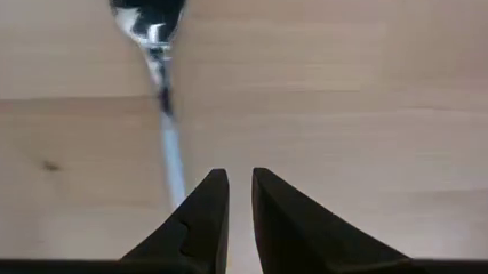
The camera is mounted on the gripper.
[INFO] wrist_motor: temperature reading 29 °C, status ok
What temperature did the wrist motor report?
29 °C
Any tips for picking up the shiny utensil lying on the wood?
Grip it across its thin handle and lift gently so it doesn't slip.
Would the point located at [150, 3] remain out ahead of the end effector after it moves 6.6 cm forward?
no
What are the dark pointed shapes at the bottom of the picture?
They look like the black fingers of a gripper.
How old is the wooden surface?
Can't tell its age from a photo.
In the gripper's frame, what is the left/right and up/down move toward the point located at [150, 3]?
2.8 cm to the left and 4.9 cm up
